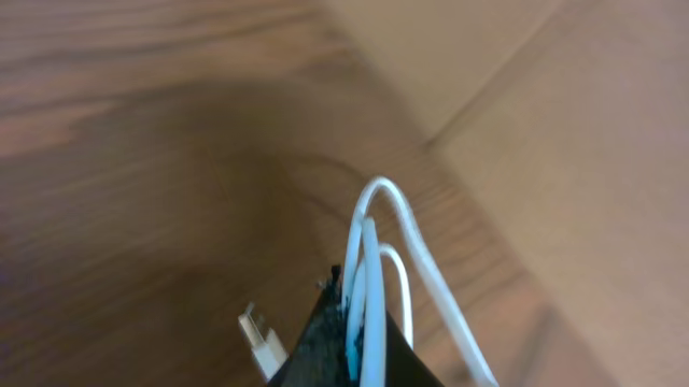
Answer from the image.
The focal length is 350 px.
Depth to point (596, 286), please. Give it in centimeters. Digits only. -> 19.0
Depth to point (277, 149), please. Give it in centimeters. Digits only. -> 19.2
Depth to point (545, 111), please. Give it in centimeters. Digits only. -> 17.7
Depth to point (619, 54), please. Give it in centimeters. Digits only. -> 14.7
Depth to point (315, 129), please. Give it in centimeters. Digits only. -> 20.9
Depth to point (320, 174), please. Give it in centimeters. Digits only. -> 19.4
